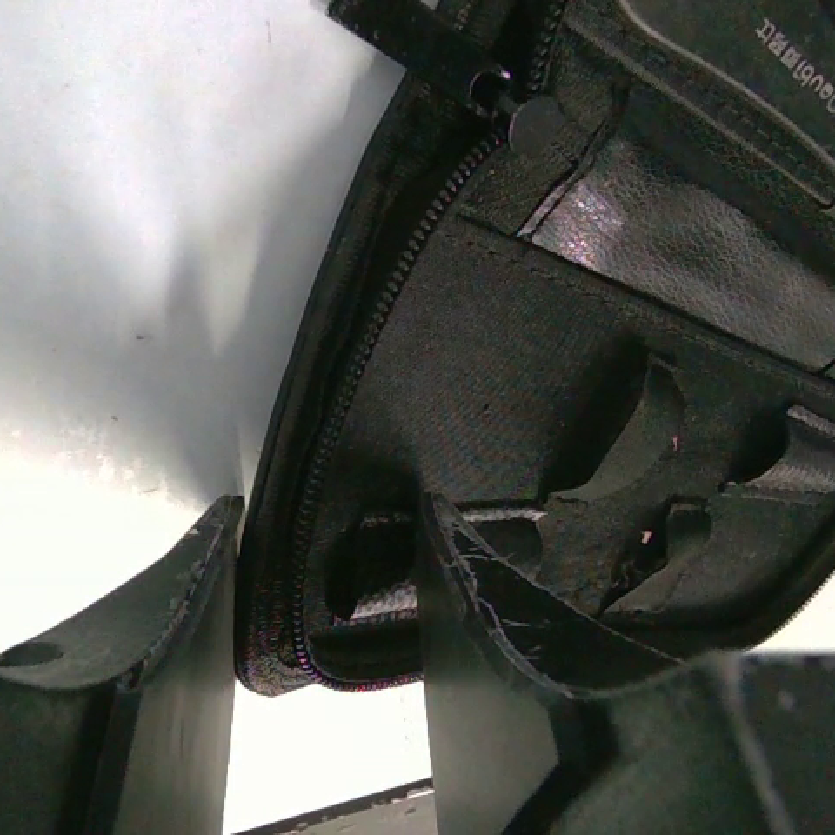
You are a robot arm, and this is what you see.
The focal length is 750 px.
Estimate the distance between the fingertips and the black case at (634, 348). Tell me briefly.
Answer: Distance from the fingertips to the black case: 71 millimetres.
